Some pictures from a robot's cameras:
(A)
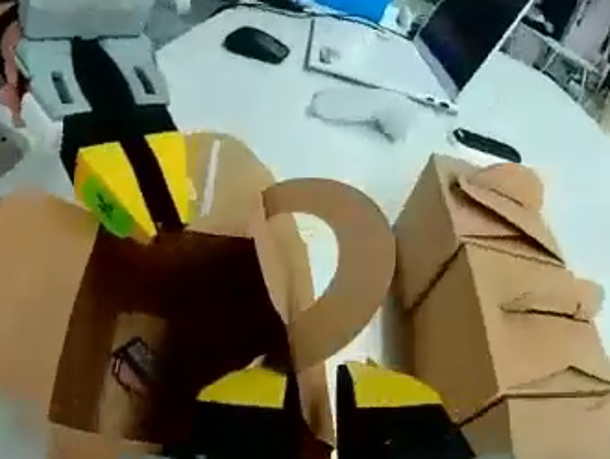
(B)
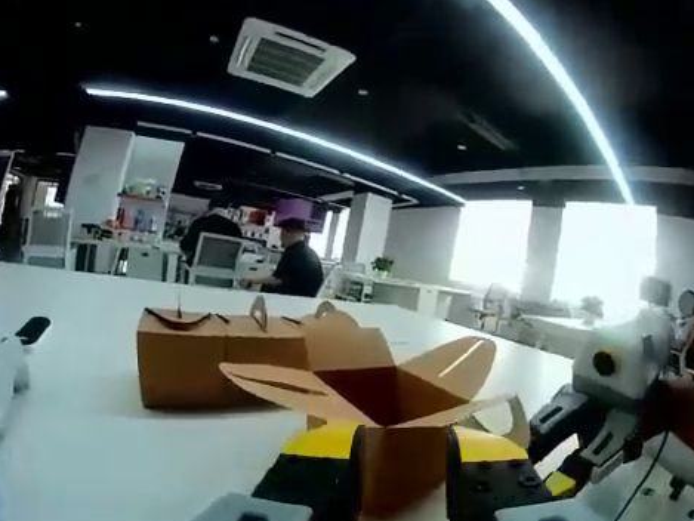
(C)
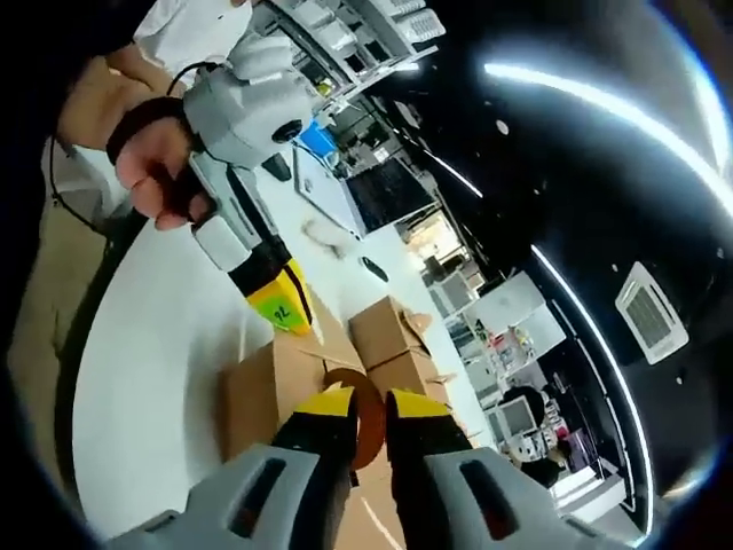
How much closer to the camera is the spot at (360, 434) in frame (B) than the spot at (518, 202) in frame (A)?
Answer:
13.7 cm
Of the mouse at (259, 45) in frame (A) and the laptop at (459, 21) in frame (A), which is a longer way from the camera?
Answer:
the laptop
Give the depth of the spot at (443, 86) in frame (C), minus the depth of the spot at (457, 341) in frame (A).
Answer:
259.0 cm
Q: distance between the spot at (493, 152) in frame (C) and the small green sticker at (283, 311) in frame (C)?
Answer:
roughly 401.9 cm
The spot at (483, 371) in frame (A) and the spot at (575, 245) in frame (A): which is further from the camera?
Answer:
the spot at (575, 245) in frame (A)
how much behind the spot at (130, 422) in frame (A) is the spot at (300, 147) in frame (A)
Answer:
roughly 21.7 cm
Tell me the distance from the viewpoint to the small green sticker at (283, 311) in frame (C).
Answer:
roughly 14.6 cm
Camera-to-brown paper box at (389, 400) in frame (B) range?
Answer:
roughly 28.5 cm
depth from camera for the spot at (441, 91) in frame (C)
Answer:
roughly 293.9 cm
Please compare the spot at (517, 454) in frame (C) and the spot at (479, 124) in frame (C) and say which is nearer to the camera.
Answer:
the spot at (517, 454) in frame (C)
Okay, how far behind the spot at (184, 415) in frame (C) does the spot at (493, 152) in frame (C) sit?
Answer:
roughly 295.6 cm
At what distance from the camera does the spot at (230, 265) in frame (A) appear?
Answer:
roughly 19.4 cm
